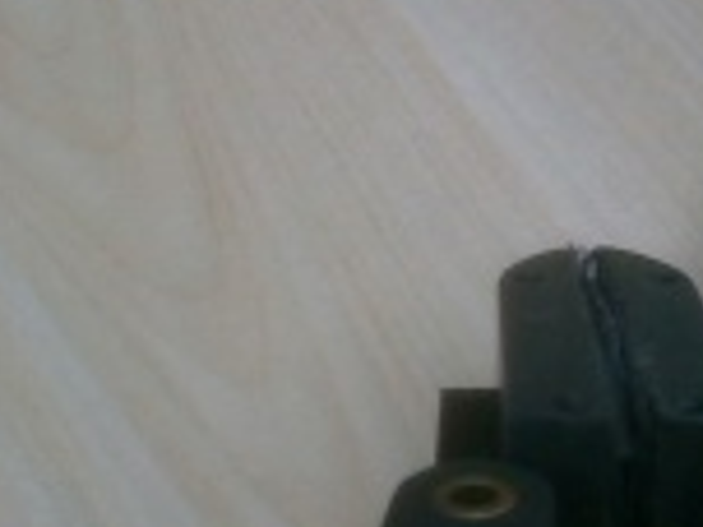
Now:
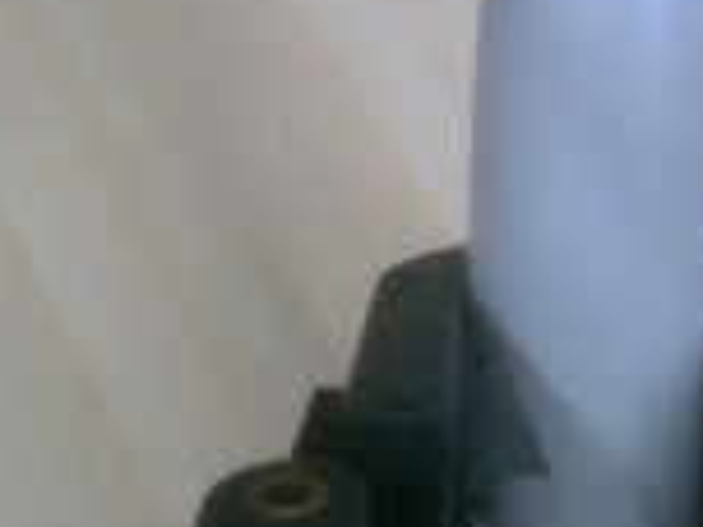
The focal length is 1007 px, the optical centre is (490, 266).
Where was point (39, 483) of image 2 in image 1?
[361, 182]
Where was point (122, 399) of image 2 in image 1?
[460, 78]
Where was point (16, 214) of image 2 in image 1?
out of view
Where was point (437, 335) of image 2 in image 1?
on the gripper
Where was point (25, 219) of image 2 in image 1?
out of view
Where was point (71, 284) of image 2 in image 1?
out of view
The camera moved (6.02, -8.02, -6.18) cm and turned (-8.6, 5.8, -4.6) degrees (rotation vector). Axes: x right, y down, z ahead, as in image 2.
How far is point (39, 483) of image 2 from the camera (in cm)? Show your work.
Match in image 1: (361, 182)
Lens distortion: small
Corrected for the turn = (361, 182) rotated by (8.6, -5.8, 4.6) degrees = (265, 9)
Parallax in y = 9 - 483 = -474 px
Pixels from centre = 9 - 266 = -257 px
Depth = (focal length · move down - pixels from centre · move ahead) / parallax = (1007 · (-8.02) - (-257) · (-6.18)) / (-474) = (-8076.14 - 1588.26) / (-474) = -9664.4 / (-474) = 20.4 cm
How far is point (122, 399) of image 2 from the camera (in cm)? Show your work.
Match in image 1: (460, 78)
Lens distortion: small
Corrected for the turn = (460, 78) rotated by (8.6, -5.8, 4.6) degrees = (376, -92)
Parallax in y = -92 - 399 = -491 px
Pixels from centre = -92 - 266 = -358 px
Depth = (focal length · move down - pixels from centre · move ahead) / parallax = (1007 · (-8.02) - (-358) · (-6.18)) / (-491) = (-8076.14 - 2212.44) / (-491) = -10288.58 / (-491) = 21.0 cm
